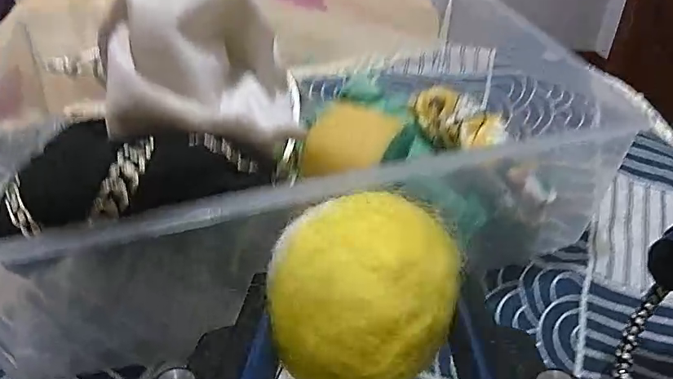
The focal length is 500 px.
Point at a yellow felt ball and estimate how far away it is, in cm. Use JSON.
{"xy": [365, 269], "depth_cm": 9.6}
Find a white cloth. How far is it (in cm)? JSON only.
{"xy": [188, 51], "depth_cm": 13.2}
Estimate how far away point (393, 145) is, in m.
0.163
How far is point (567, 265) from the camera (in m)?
0.210
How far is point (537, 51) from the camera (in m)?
0.234
